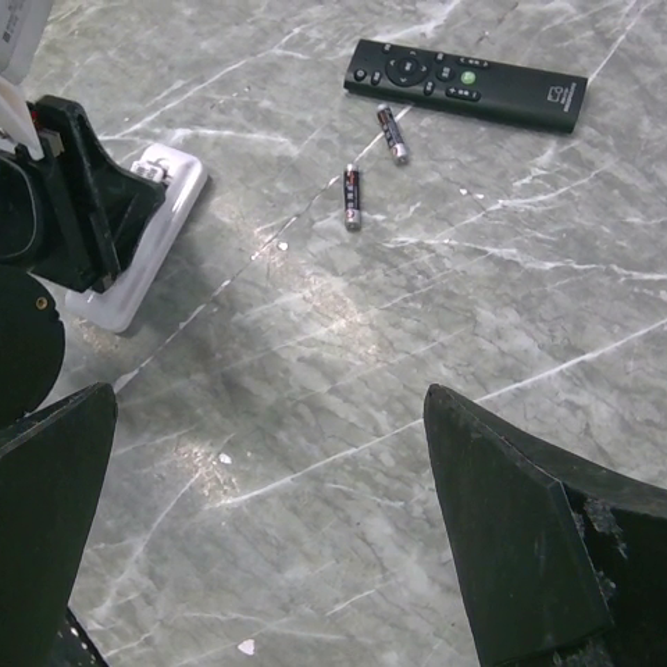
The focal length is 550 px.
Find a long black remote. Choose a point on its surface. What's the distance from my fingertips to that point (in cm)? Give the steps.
Where the fingertips would meet: pixel (267, 398), depth ≈ 14.9 cm
Long black remote: pixel (448, 82), depth ≈ 35.6 cm
Ahead = object depth − fingertip depth = 35.6 − 14.9 = 20.7 cm
Right of the fingertips ≈ 11.1 cm
Down from the fingertips ≈ -18.1 cm
Distance = √(ahead² + right² + down²) = √(20.7² + 11.1² + (-18.1)²) = 29.7 cm
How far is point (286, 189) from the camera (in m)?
0.374
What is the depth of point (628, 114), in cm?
34.3
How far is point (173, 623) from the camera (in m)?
0.322
